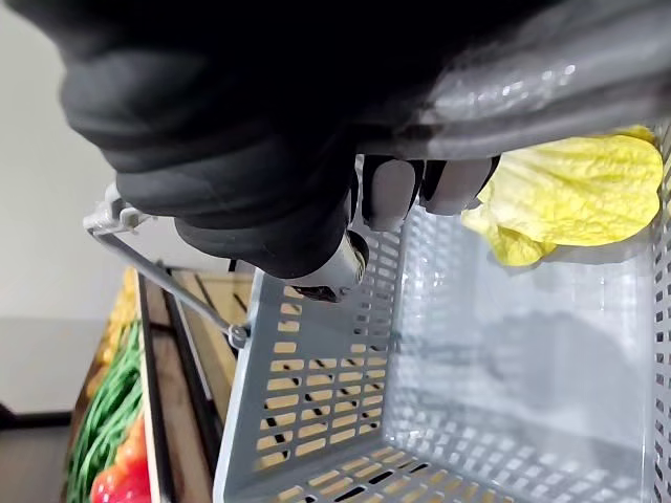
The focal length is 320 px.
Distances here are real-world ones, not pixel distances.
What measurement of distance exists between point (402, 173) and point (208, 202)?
5.5 centimetres

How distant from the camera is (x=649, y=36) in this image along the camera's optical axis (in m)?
0.043

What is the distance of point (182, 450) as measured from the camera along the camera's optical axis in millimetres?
450

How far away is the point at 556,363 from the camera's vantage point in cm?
25.1

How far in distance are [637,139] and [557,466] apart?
231mm

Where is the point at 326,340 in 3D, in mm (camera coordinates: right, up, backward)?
(-1, -69, -283)

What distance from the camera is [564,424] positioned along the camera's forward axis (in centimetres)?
24.0

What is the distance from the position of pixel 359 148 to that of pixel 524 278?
25.5 cm

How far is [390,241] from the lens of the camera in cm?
33.6

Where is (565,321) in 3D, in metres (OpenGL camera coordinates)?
(0.187, -0.046, -0.250)

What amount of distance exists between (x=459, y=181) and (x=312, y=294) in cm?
6.3

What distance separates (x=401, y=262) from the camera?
1.174 feet

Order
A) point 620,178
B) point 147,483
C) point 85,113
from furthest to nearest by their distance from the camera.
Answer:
point 147,483 → point 620,178 → point 85,113

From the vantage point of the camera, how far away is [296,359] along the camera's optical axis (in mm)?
259

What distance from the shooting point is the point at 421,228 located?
0.344 metres

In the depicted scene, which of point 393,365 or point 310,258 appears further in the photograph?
point 393,365

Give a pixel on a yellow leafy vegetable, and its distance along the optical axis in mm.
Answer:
[570,189], 213 mm
